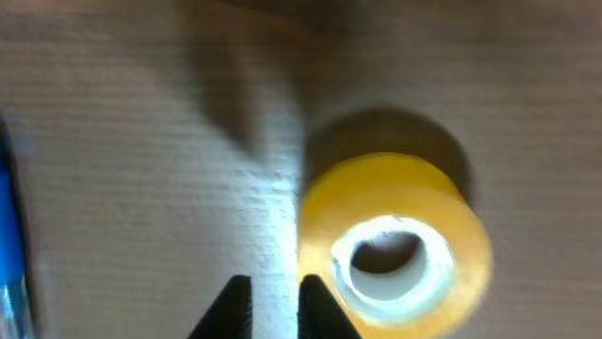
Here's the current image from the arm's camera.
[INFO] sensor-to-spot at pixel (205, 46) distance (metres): 0.10
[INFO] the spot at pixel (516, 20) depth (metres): 0.10
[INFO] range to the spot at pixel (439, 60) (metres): 0.11
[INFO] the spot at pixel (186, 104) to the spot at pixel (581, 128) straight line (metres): 0.11
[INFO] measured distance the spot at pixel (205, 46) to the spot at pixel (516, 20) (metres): 0.08
